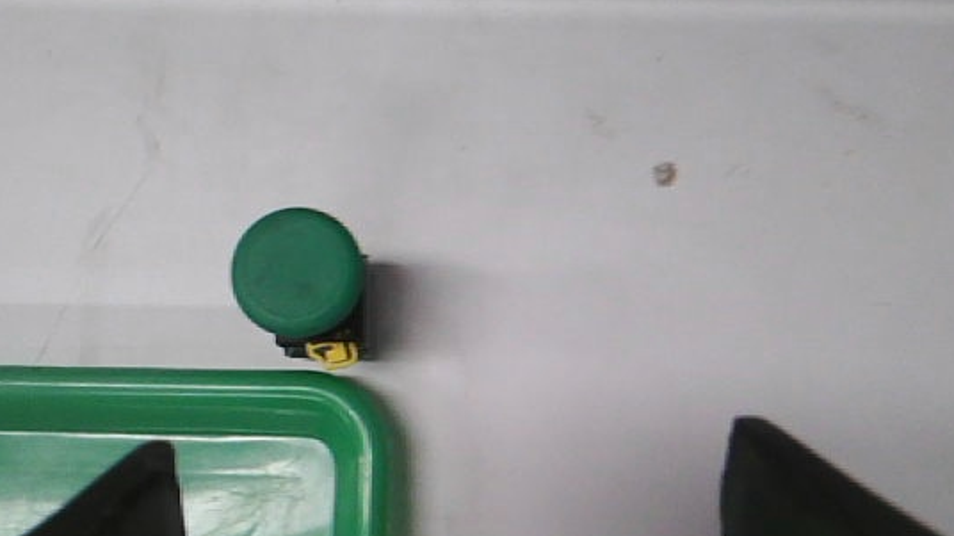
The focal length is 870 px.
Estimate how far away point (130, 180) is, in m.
0.341
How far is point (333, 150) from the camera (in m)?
0.342
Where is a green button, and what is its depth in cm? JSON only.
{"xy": [298, 260], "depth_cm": 25.3}
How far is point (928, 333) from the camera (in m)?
0.321
